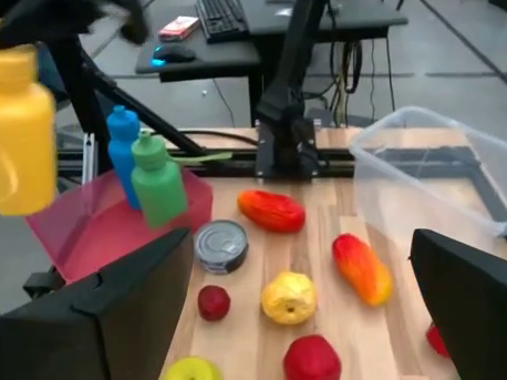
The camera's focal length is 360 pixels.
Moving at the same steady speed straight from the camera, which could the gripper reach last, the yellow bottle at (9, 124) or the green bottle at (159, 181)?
the green bottle
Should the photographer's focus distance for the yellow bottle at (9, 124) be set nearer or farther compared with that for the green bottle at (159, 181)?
nearer
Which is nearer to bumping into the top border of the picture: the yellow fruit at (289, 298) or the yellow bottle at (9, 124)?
the yellow bottle
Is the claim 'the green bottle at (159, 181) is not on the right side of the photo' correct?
yes
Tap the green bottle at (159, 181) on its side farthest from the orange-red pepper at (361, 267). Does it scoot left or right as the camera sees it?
right
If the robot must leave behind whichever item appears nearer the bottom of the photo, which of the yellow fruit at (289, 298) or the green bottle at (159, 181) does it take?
the green bottle
